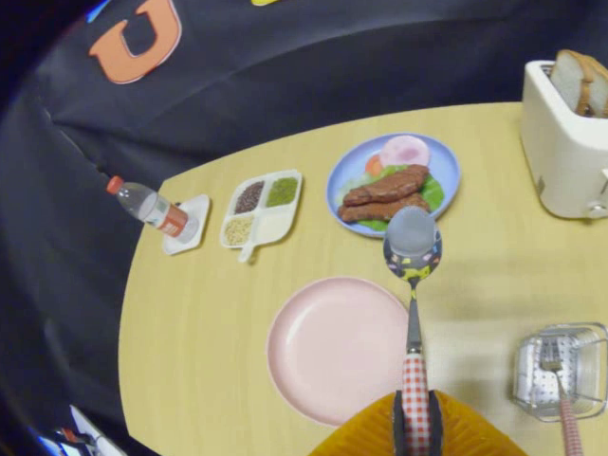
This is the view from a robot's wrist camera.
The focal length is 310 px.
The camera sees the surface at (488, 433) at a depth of 7.0 cm.
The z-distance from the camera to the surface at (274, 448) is 30.6 cm.
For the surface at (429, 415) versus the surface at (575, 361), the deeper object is the surface at (575, 361).
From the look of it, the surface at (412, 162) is 45.4 cm from the camera.
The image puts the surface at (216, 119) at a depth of 75.7 cm.
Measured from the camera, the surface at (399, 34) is 49.3 cm away.
